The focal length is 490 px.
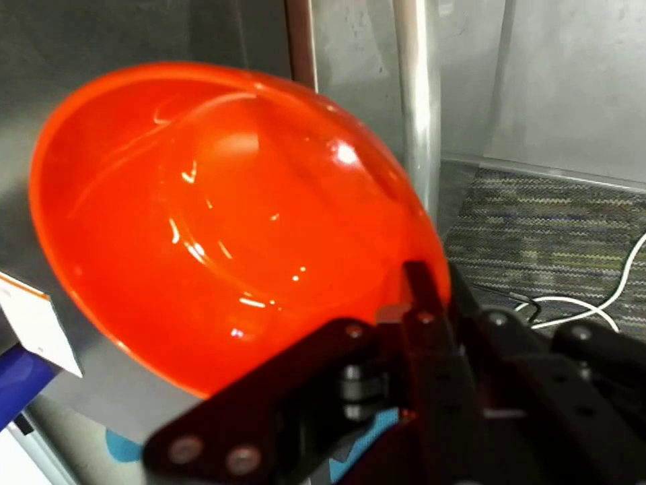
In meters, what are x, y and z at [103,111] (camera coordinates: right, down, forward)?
(-0.064, -0.038, 0.147)

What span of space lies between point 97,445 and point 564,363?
1.15 metres

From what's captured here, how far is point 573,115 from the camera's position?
1.03m

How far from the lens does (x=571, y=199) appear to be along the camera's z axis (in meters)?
1.16

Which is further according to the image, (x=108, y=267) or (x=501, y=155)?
(x=501, y=155)

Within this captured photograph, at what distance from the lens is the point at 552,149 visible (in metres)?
1.11

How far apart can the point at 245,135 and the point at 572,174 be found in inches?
44.69

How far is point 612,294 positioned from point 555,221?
252 millimetres

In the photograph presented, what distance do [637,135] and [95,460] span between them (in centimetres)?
135.0

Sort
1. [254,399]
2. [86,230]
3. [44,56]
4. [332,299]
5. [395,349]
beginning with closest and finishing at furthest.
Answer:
[254,399] < [395,349] < [86,230] < [332,299] < [44,56]

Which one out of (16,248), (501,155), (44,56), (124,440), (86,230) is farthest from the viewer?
(501,155)

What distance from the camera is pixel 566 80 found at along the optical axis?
3.264ft

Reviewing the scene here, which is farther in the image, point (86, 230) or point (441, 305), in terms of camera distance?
point (86, 230)

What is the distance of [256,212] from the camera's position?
191mm

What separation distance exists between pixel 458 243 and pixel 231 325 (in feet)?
4.10

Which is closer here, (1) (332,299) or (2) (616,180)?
(1) (332,299)

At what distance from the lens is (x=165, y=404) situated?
53.5 centimetres

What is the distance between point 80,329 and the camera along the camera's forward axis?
0.53 meters

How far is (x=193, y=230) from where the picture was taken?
0.644 feet

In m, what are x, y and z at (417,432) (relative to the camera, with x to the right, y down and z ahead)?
(0.016, 0.031, 0.080)

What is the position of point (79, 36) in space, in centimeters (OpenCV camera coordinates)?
(-13.4, -11.3, 27.8)

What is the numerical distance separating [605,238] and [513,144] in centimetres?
32.7

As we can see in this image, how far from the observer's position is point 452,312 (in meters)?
0.14
